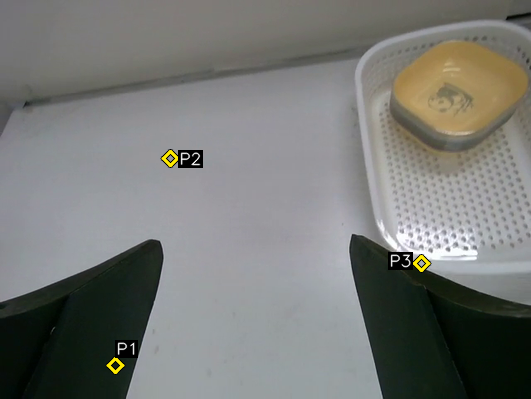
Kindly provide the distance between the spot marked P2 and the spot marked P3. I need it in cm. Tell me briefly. That's roughly 45.8 cm.
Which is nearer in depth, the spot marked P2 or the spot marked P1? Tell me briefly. That's the spot marked P1.
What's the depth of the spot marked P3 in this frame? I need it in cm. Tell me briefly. The camera is 36.2 cm from the spot marked P3.
